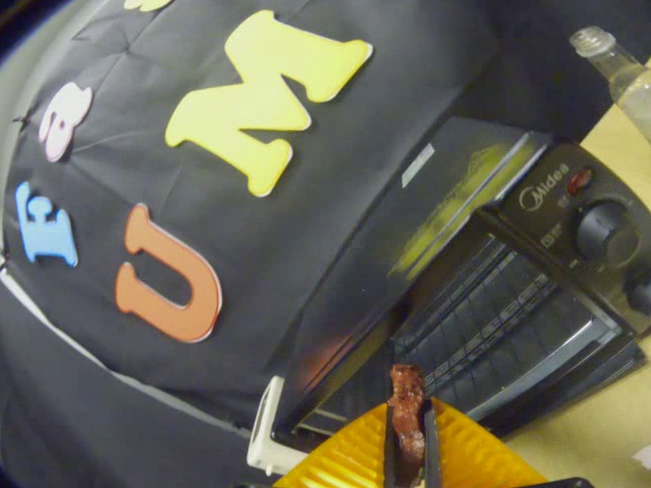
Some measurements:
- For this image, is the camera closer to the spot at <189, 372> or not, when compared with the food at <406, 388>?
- no
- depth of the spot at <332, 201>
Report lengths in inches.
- 21.7 inches
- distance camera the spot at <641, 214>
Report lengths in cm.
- 11.4 centimetres
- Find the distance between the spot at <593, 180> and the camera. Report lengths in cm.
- 11.3 centimetres
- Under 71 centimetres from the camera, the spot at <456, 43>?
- yes
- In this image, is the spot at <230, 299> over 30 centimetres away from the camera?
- yes
